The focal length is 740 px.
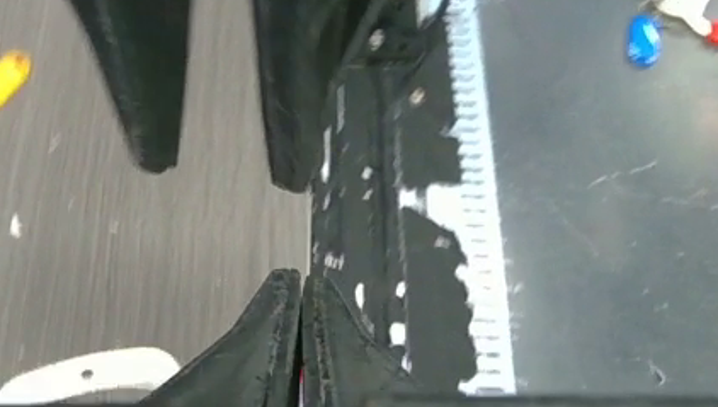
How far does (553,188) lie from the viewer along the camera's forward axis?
1.734 ft

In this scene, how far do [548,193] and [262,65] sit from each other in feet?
1.299

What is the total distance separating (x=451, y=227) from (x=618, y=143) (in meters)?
0.150

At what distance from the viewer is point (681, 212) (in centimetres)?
53.5

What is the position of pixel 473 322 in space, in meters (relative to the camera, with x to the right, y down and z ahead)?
(0.073, 0.076, 0.476)

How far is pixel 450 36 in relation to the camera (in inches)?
22.59

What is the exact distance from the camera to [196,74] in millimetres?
528

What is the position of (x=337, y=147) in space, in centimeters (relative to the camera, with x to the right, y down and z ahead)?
(-1.6, -3.9, 51.8)

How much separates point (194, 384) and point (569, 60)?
0.541 m

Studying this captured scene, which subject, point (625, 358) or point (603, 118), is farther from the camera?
point (603, 118)

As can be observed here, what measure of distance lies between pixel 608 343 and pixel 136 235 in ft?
1.022

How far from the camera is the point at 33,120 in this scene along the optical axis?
492 mm

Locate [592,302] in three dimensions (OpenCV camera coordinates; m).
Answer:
(0.153, 0.065, 0.495)

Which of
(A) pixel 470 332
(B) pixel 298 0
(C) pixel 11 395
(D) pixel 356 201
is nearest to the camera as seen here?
(B) pixel 298 0

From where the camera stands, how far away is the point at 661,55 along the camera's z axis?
0.595 metres

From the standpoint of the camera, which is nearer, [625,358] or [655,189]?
[625,358]

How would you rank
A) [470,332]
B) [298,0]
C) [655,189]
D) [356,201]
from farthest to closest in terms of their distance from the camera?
1. [655,189]
2. [356,201]
3. [470,332]
4. [298,0]

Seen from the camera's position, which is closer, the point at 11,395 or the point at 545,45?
the point at 11,395

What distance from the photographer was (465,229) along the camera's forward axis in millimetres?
504

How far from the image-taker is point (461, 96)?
1.807 ft

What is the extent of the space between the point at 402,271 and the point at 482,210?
0.244 feet

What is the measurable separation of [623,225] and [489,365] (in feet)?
0.478

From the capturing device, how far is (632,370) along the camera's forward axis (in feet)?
1.569
